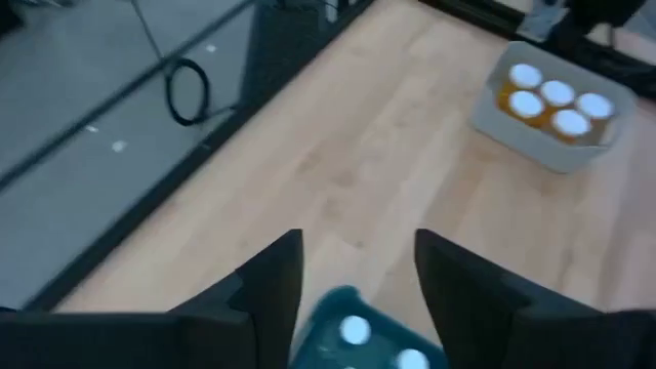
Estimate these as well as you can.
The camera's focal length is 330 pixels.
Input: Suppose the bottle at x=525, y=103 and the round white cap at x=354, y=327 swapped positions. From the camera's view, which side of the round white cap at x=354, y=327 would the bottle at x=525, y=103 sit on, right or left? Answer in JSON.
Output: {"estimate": "left"}
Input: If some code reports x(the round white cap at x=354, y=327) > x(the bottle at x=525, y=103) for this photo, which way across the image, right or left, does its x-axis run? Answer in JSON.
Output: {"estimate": "left"}
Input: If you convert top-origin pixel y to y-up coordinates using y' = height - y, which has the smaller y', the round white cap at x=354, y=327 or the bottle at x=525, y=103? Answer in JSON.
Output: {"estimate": "the round white cap"}
